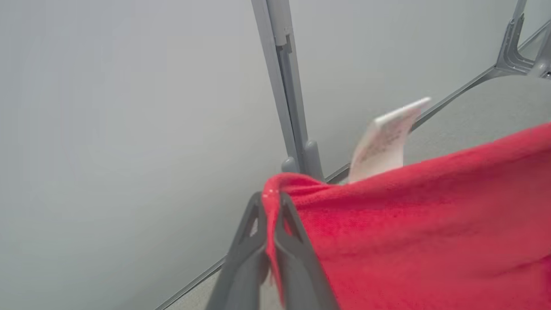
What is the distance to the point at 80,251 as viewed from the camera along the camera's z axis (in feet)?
1.087

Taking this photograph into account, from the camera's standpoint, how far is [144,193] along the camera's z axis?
13.87 inches

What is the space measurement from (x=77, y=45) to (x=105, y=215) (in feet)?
0.626

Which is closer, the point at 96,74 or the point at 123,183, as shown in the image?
the point at 96,74

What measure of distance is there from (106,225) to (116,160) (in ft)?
0.290

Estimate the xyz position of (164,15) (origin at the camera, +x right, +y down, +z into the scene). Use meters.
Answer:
(-0.112, -0.141, 0.293)

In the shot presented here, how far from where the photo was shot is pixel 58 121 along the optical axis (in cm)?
27.2

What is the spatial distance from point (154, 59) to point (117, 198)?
169 millimetres

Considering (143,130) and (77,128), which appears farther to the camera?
(143,130)

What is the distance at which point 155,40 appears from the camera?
298mm

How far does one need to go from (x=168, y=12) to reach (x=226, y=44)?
7.4cm

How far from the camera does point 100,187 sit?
0.317m

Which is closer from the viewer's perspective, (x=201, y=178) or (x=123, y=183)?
(x=123, y=183)

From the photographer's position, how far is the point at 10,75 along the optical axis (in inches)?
9.50

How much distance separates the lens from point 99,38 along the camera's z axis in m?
0.269

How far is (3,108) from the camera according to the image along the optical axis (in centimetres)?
24.6

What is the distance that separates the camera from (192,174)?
38.4 centimetres

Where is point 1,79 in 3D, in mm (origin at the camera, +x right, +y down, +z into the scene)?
(-239, -67, 239)

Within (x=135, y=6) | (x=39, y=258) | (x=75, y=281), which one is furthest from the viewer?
(x=75, y=281)

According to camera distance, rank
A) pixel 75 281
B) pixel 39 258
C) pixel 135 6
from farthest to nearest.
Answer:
1. pixel 75 281
2. pixel 39 258
3. pixel 135 6

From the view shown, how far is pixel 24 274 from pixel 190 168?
0.756 feet

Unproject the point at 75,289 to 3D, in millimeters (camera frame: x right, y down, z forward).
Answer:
(-266, 177, 348)

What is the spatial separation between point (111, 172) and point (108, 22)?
0.512 feet
